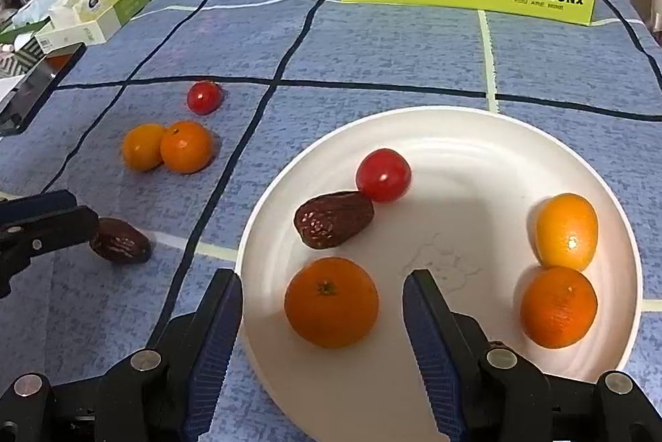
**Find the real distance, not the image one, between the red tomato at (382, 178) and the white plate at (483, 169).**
6.4 cm

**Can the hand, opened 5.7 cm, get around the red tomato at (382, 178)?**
Yes

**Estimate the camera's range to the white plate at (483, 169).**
22.7 cm

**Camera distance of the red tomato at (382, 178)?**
21.2 cm

